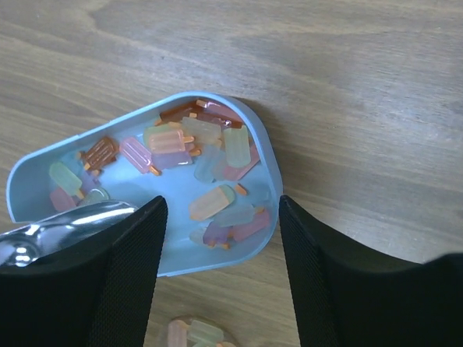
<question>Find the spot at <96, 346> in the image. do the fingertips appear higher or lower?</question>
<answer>higher</answer>
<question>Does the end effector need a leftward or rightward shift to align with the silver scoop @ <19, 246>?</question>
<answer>left</answer>
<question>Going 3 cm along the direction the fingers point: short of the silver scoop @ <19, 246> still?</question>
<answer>no</answer>
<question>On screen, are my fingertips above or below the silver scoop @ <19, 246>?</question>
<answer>above</answer>
